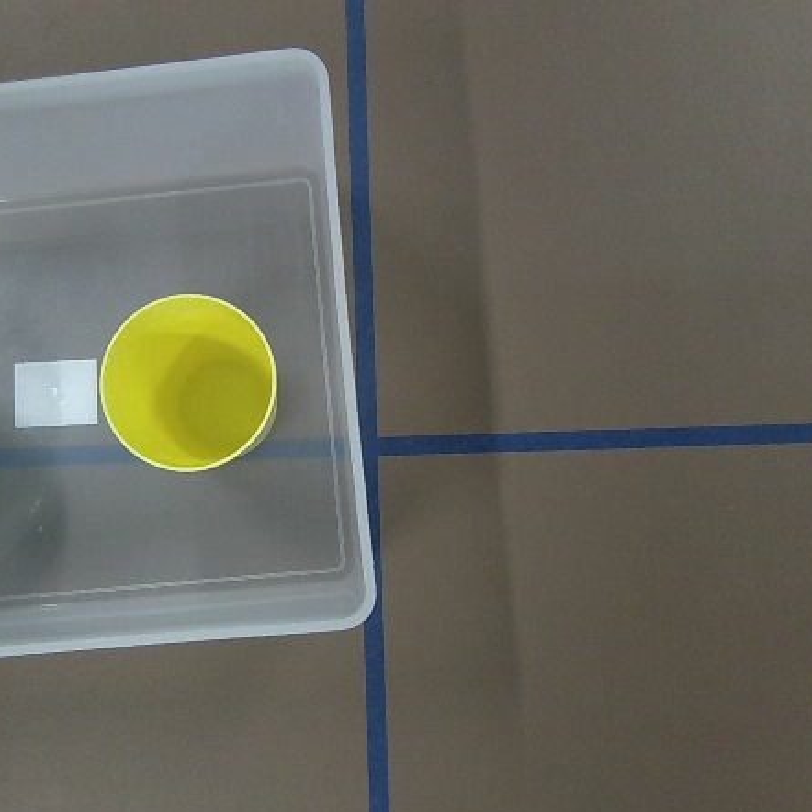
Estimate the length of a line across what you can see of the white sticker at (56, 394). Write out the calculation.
Real size ≈ 3.3 cm
Opposite edges: (55, 362), (57, 425)
Size in the image = sqrt((57 - 55)^2 + (425 - 362)^2) = 63 px
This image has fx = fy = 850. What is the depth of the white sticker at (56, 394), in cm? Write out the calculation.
Distance from the camera = focal length * real size / size in the image = 850 * 3.3 / 63 = 44.5 cm
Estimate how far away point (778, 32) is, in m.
0.446
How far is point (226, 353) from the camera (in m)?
0.440
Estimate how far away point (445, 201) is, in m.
0.449
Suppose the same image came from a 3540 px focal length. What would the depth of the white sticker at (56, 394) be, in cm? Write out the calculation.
Distance from the camera = focal length * real size / size in the image = 3540 * 3.3 / 63 = 185.4 cm
